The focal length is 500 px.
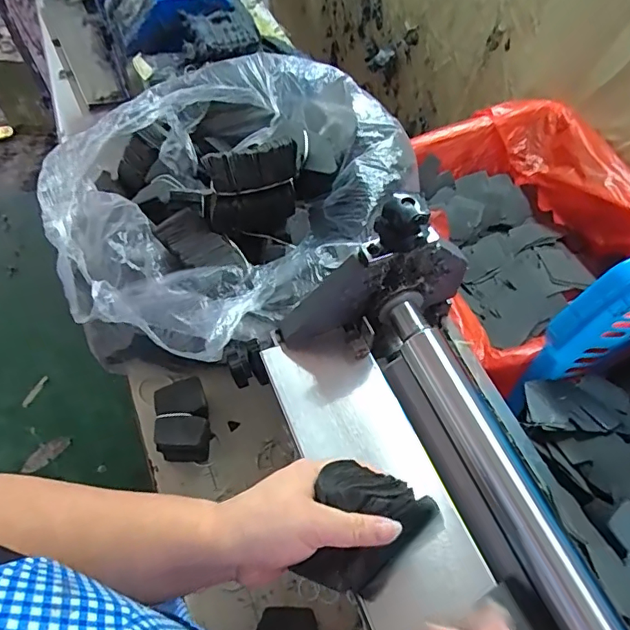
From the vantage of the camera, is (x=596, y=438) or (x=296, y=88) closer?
(x=596, y=438)

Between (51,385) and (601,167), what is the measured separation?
1355 mm

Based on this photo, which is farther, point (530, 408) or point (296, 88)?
point (296, 88)

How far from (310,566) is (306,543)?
21 mm

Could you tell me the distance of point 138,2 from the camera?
2.461 ft

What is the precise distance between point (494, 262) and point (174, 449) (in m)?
0.510

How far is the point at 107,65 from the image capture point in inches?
39.52

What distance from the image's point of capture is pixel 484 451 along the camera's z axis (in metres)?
0.448

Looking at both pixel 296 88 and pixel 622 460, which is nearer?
pixel 622 460

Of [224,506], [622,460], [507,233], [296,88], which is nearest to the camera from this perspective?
[224,506]

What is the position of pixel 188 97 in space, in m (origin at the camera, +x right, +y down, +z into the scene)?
(-0.153, -0.263, 0.605)

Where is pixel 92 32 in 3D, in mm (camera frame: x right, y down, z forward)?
(-474, -603, 1070)

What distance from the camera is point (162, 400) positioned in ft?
1.871

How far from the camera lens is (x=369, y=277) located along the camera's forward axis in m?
0.449

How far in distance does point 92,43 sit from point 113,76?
0.466 feet

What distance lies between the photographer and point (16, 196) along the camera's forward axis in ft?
5.371

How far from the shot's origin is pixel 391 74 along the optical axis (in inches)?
43.53

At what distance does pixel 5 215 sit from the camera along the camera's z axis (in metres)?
1.641

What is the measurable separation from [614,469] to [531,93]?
569 millimetres

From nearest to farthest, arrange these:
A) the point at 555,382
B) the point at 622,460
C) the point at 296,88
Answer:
the point at 622,460 < the point at 555,382 < the point at 296,88

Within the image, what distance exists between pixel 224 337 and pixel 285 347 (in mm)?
61

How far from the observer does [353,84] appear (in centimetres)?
61.1

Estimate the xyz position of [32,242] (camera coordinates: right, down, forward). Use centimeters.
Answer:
(-92.0, -23.4, 162.9)
